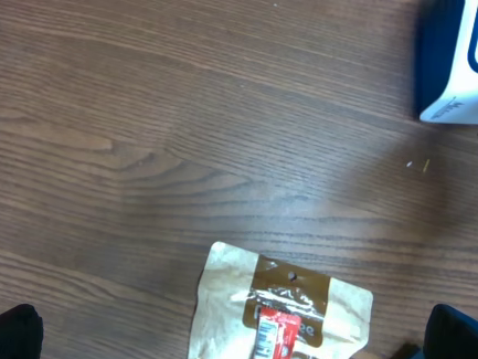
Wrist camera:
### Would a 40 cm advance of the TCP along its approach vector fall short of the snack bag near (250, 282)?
No

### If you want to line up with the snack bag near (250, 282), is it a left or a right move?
Right

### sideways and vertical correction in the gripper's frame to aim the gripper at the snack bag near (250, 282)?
Right: 1.9 cm, then down: 13.3 cm

